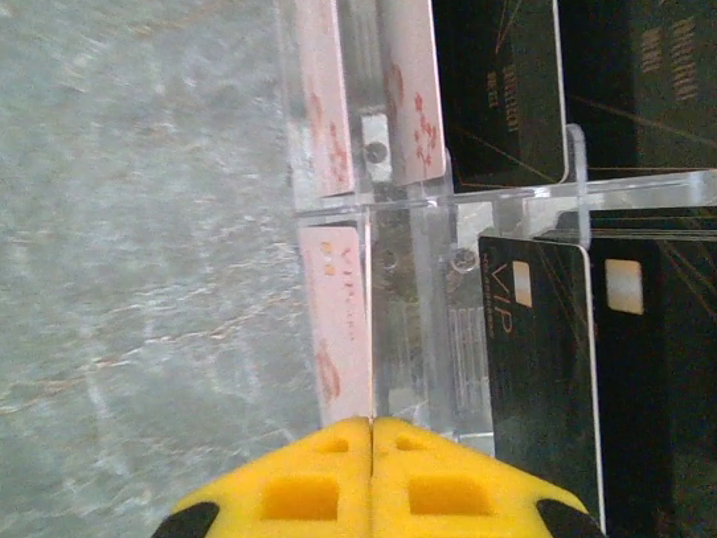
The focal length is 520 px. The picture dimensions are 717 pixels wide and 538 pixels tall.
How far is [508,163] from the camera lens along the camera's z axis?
4.72 inches

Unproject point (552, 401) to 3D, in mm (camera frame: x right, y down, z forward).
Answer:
(46, 31, 122)

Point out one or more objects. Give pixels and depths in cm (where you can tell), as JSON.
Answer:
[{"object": "pale pink credit card", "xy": [341, 332], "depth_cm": 17.0}, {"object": "clear stand", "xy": [402, 200]}]

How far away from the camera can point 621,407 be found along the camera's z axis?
0.113m

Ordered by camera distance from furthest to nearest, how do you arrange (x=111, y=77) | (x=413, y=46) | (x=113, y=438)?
1. (x=113, y=438)
2. (x=111, y=77)
3. (x=413, y=46)

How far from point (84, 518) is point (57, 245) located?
0.397 ft

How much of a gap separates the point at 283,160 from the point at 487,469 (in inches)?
6.16

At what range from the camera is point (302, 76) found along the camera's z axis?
7.79 inches

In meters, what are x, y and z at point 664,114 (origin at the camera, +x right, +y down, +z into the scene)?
(0.060, -0.030, 0.098)

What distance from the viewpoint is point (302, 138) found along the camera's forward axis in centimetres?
20.1

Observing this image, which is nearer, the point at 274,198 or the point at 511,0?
the point at 511,0

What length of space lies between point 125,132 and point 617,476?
20.5 cm

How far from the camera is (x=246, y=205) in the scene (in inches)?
8.15

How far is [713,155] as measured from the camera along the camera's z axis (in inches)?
3.59

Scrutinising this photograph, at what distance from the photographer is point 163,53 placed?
0.663 ft

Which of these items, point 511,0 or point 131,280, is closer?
point 511,0

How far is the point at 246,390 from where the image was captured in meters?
0.218

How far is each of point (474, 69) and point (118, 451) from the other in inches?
8.28
